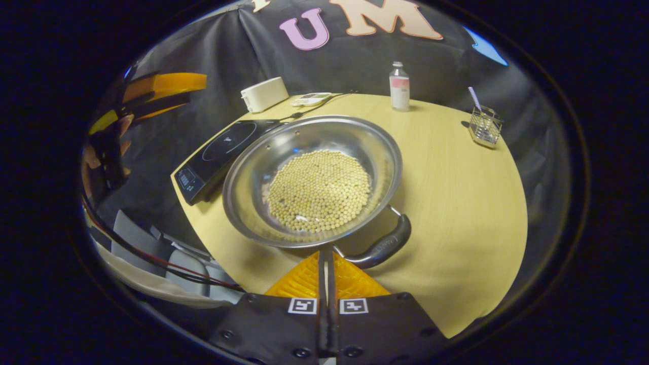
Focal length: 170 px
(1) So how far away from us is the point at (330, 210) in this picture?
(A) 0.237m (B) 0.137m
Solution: A
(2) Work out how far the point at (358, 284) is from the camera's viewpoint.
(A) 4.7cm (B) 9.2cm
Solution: B
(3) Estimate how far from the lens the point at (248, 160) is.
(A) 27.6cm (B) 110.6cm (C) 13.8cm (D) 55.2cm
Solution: A
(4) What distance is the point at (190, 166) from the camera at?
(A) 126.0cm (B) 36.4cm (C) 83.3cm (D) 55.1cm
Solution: B
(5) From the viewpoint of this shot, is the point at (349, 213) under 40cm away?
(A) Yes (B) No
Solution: A
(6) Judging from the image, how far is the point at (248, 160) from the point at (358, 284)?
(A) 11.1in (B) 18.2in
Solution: A
